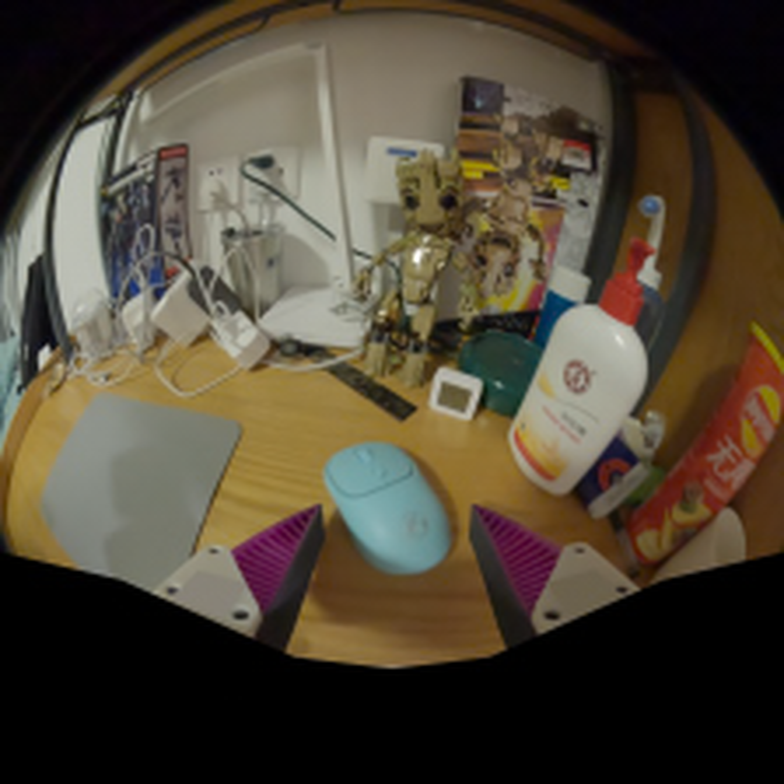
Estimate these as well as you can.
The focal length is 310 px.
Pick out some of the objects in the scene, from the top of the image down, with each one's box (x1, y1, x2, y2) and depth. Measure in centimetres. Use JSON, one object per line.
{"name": "white lotion pump bottle", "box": [508, 238, 654, 497], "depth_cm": 16.2}
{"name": "blue bottle", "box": [532, 266, 592, 346], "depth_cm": 28.6}
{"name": "white power adapter", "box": [150, 273, 210, 346], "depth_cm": 30.7}
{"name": "white power adapter", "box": [214, 312, 270, 368], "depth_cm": 30.1}
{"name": "dark green bowl", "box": [458, 332, 542, 416], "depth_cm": 30.0}
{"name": "black ruler", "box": [326, 364, 416, 420], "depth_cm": 30.7}
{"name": "small white digital thermometer", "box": [430, 368, 483, 420], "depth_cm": 27.5}
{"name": "blue computer mouse", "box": [326, 441, 452, 574], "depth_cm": 18.1}

